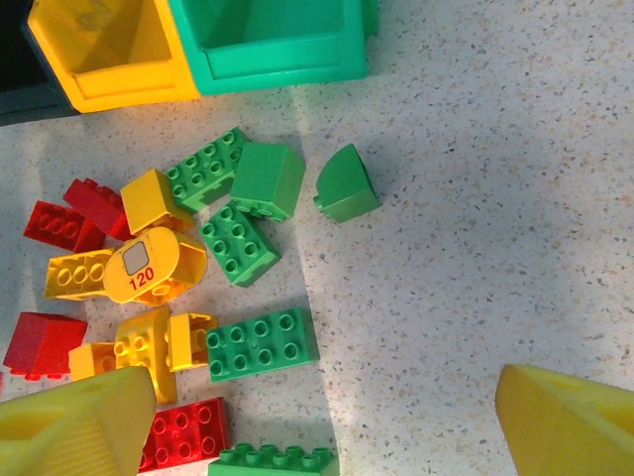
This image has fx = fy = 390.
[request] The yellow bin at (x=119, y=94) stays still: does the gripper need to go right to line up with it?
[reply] nope
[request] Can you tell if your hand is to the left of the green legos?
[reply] nope
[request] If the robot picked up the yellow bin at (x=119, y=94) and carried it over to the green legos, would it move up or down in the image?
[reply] down
